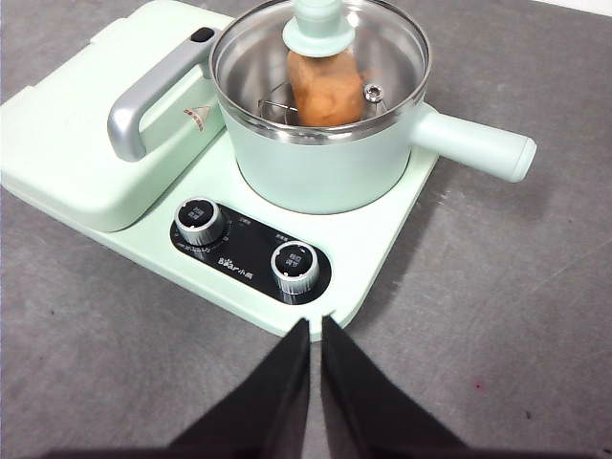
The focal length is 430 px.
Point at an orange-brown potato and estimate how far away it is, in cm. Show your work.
Position in the image: (326, 83)
Opposite edges: (293, 89), (362, 88)
Apparent size = √((362 - 293)² + (89 - 88)²) = 69 px
Actual size ≈ 5.2 cm
Depth = focal length × actual size / apparent size = 430 × 5.2 / 69 = 32.4 cm
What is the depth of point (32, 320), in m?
0.36
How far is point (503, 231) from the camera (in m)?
0.39
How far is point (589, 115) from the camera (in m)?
0.47
